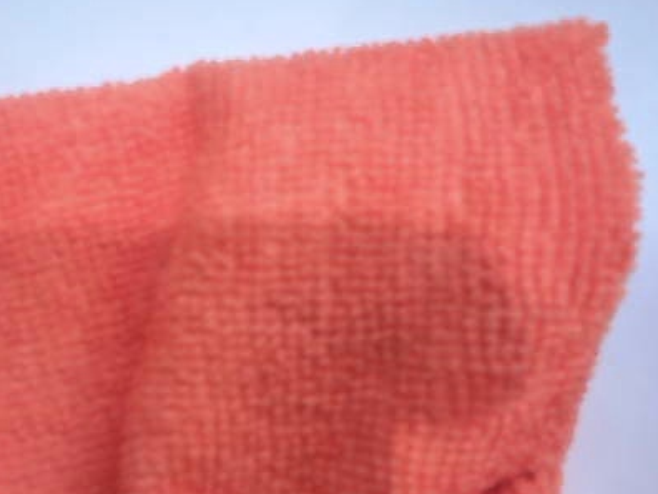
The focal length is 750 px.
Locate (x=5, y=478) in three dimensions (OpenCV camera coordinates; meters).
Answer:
(-0.043, 0.031, 0.096)

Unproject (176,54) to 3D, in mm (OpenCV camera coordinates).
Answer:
(-26, -33, 130)

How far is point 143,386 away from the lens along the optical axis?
0.312 ft

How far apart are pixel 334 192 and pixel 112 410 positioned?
4.2 centimetres

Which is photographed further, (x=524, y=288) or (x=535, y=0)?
(x=535, y=0)

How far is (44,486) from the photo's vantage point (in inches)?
3.78

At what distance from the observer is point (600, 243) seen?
94 millimetres

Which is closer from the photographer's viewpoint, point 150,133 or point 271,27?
point 150,133

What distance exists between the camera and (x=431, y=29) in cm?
14.1

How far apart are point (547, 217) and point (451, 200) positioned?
0.038ft

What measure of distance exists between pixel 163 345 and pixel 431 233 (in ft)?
0.118

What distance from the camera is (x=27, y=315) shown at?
10.0cm

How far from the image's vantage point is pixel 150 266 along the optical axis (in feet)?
0.331

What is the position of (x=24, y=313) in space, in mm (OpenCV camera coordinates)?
(-42, 9, 100)

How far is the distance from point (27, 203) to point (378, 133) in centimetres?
4.8

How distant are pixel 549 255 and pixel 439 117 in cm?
2.1

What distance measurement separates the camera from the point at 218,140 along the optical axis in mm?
97

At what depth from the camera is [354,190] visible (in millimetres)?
91

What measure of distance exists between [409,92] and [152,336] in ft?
0.148

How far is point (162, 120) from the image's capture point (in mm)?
104

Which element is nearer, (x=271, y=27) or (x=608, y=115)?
(x=608, y=115)
